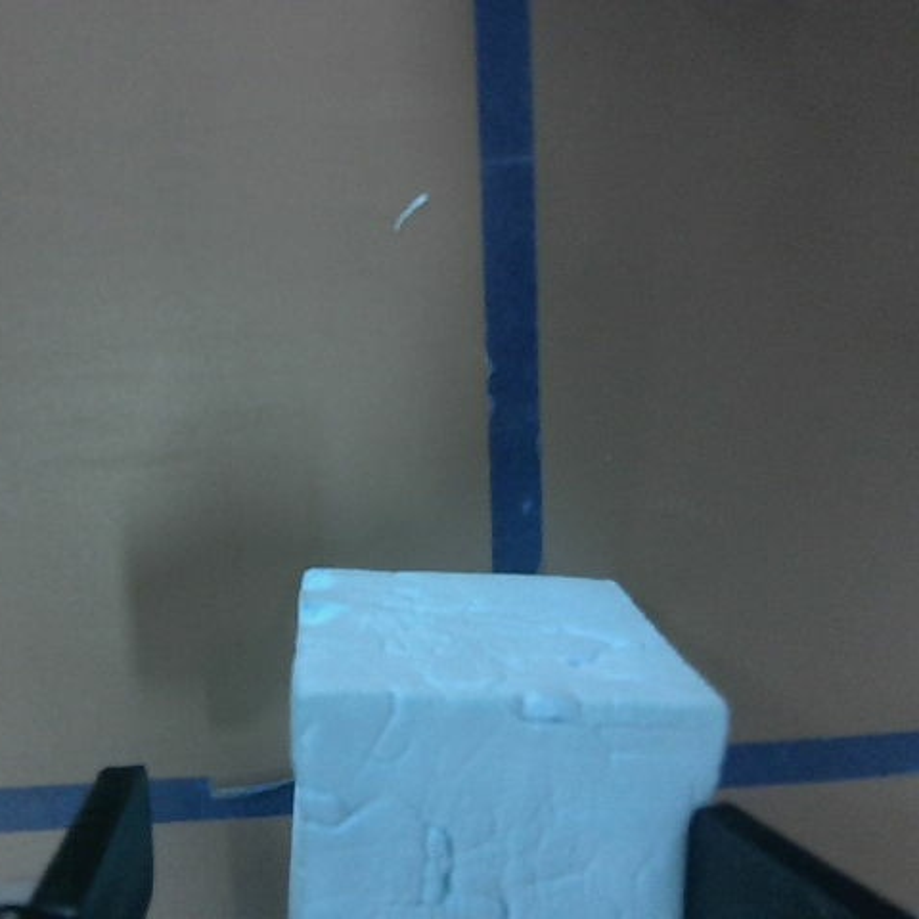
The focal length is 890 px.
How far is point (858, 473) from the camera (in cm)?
17.3
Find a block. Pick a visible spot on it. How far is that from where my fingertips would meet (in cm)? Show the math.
Where the fingertips would meet: pixel (412, 781), depth ≈ 16.0 cm
Block: pixel (504, 747), depth ≈ 12.0 cm
Forward = object depth − fingertip depth = 12.0 − 16.0 = -4.0 cm
Right of the fingertips ≈ 0.9 cm
Down from the fingertips ≈ -1.9 cm
Total distance = √(forward² + right² + down²) = √((-4.0)² + 0.9² + (-1.9)²) = 4.5 cm
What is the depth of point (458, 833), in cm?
12.1
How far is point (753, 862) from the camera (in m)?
0.120
